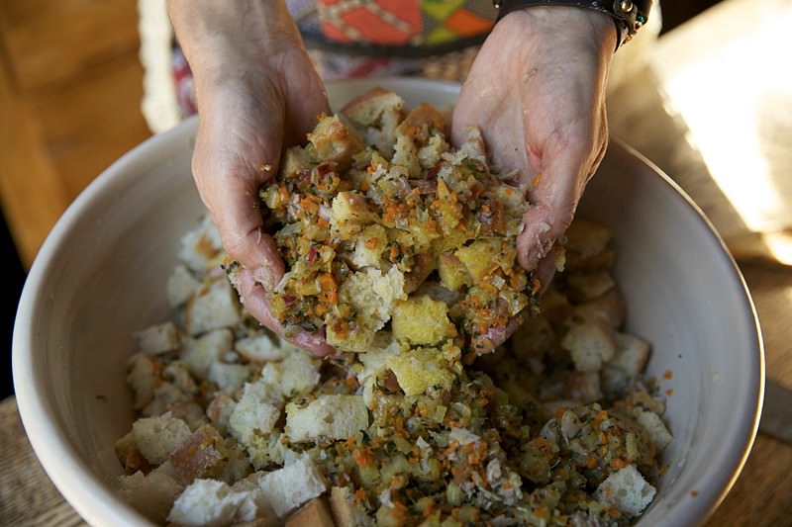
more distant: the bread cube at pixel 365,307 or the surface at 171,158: The surface at 171,158.
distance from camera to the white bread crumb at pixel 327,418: 0.60 m.
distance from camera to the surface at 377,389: 0.61 m.
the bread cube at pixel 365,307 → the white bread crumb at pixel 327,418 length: 0.06 m.
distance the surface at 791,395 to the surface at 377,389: 0.23 m.
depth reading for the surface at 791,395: 0.67 m.
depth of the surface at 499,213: 0.61 m.
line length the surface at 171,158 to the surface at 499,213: 0.21 m.
